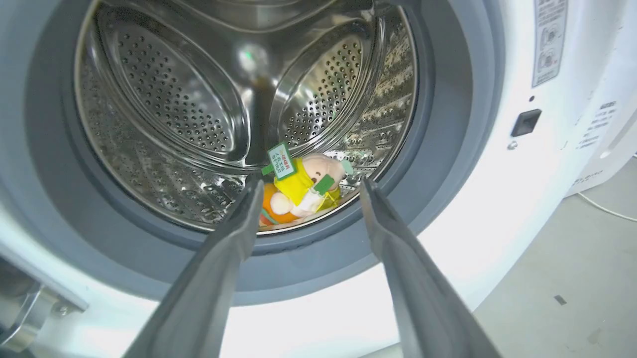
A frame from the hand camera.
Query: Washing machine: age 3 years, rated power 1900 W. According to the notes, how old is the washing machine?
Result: 3 years
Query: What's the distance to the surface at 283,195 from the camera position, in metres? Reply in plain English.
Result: About 0.376 m from the camera.
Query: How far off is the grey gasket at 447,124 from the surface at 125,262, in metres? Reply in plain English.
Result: Best guess: 0.287 m.
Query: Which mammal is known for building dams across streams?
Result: The beaver
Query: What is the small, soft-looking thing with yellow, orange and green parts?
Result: It looks like a small plush toy with a tag on it.
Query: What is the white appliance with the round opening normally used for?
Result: Washing clothes
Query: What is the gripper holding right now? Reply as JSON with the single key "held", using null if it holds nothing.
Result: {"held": null}
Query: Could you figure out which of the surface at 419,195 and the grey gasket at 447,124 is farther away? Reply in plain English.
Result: Probably the surface at 419,195.
